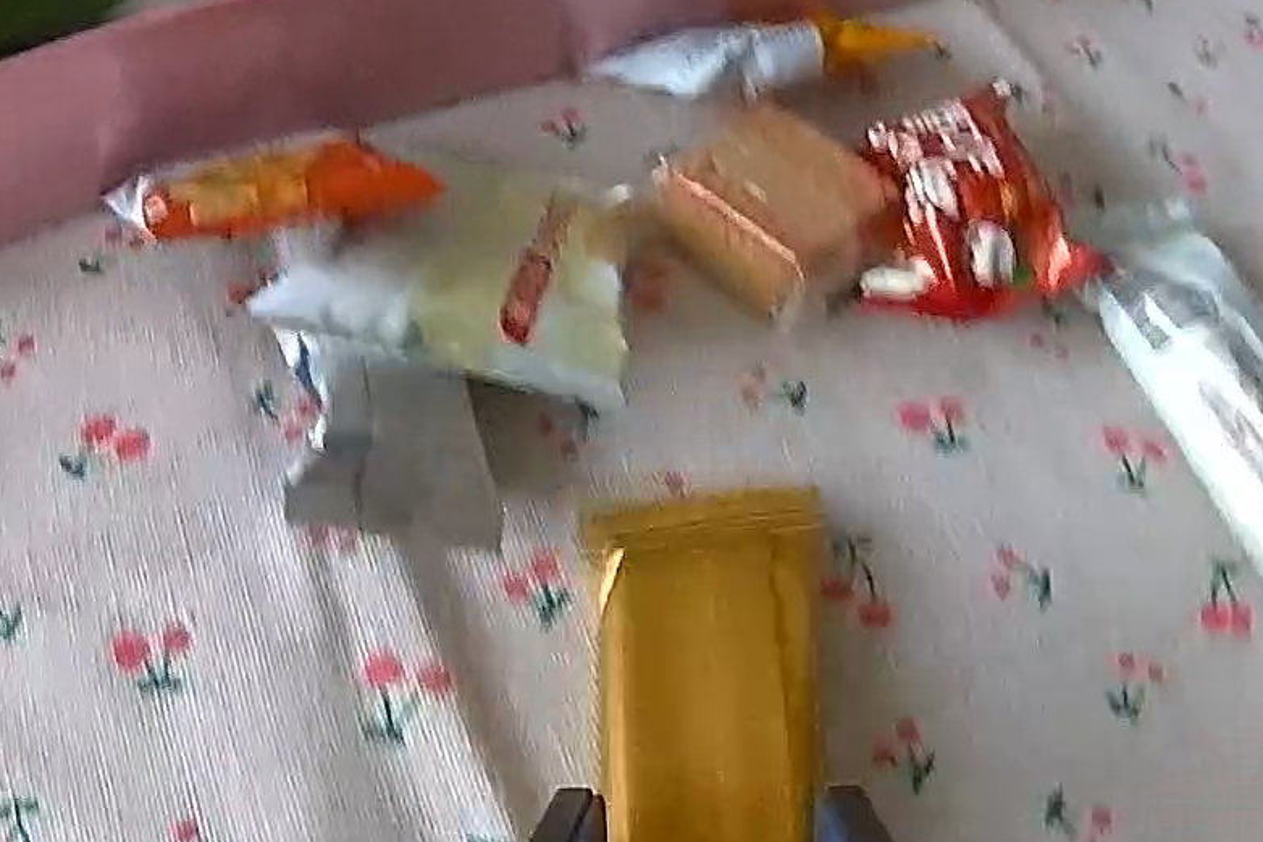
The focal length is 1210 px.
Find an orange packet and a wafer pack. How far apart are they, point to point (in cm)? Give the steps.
Orange packet: pixel (283, 191), depth ≈ 18.6 cm
Wafer pack: pixel (767, 215), depth ≈ 22.8 cm
Gap across the image ≈ 8.3 cm
Depth gap = 22.8 - 18.6 = 4.2 cm
Total distance = √(gap across the image² + depth gap²) = √(8.3² + 4.2²) = 9.3 cm
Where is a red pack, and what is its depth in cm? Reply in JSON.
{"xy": [961, 215], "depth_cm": 22.6}
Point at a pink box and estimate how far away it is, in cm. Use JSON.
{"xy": [428, 37], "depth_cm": 23.6}
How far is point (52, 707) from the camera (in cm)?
17.7
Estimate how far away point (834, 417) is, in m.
0.231
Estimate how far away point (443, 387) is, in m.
0.198
